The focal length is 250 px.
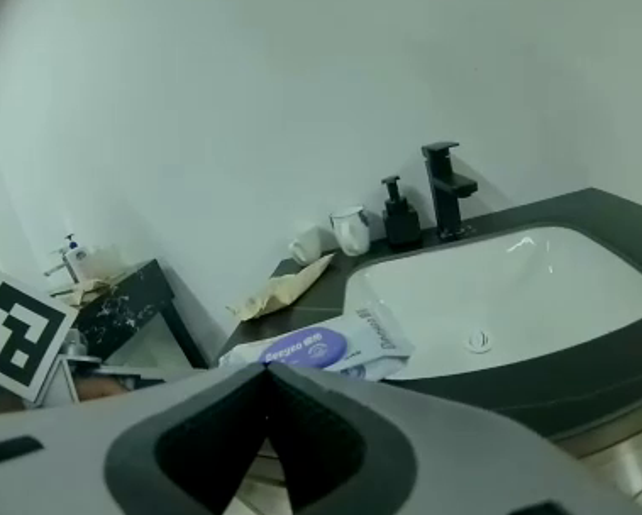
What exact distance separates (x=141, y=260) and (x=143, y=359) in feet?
1.649

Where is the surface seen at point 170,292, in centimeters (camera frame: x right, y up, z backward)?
(-48.1, -11.9, -73.0)

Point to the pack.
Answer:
[317, 351]

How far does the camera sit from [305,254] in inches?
21.80

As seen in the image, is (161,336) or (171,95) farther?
(161,336)

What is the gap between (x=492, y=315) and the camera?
1.057 feet

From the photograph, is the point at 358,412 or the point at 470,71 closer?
the point at 358,412

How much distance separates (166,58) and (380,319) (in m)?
0.744

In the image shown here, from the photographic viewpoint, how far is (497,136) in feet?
1.556

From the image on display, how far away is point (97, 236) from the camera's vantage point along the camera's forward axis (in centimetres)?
71.0

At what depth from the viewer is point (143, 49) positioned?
44.9 centimetres

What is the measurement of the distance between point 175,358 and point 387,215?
0.889 meters

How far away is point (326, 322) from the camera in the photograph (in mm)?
318

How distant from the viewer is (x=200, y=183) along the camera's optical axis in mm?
588

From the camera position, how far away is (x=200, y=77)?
0.480m

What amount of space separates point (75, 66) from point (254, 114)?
0.703m

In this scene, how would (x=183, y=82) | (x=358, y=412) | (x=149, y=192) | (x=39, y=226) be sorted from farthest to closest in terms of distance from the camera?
(x=39, y=226) → (x=149, y=192) → (x=183, y=82) → (x=358, y=412)

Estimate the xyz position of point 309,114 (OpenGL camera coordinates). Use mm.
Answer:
(-17, 305, -502)
